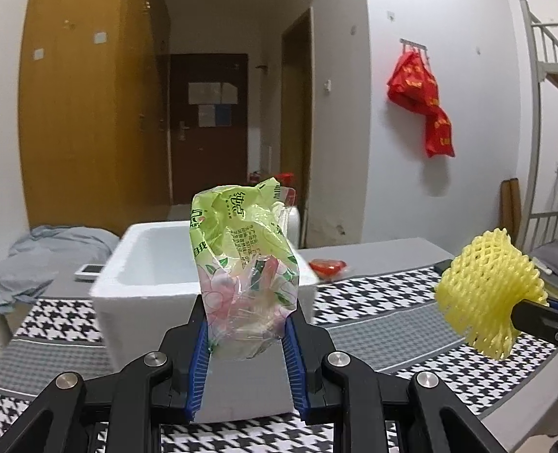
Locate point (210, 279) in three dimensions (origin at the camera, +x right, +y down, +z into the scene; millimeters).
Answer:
(-25, 20, 106)

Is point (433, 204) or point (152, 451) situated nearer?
point (152, 451)

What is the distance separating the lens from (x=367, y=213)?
1.597 m

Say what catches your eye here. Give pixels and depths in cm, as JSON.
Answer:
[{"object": "foam box", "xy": [156, 270], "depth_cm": 33.8}, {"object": "green packet", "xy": [243, 265], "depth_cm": 11.0}]

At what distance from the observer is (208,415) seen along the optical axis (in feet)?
0.787

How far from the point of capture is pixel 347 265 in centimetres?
60.5

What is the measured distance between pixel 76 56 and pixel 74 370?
57.66 inches

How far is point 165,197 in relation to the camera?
3.240m

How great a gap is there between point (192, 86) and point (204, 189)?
55.68 inches

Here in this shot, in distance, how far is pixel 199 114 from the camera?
3620 millimetres

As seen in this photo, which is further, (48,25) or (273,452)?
(48,25)

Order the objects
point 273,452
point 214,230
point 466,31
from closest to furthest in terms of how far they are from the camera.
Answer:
point 214,230, point 273,452, point 466,31

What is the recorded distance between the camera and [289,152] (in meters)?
2.952

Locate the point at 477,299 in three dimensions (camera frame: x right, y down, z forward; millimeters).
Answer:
(112, 40, 137)

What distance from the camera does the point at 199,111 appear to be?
11.828 ft

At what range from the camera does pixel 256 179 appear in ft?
12.751

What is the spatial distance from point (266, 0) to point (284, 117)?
1509mm

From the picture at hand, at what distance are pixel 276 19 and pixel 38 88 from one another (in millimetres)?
2642
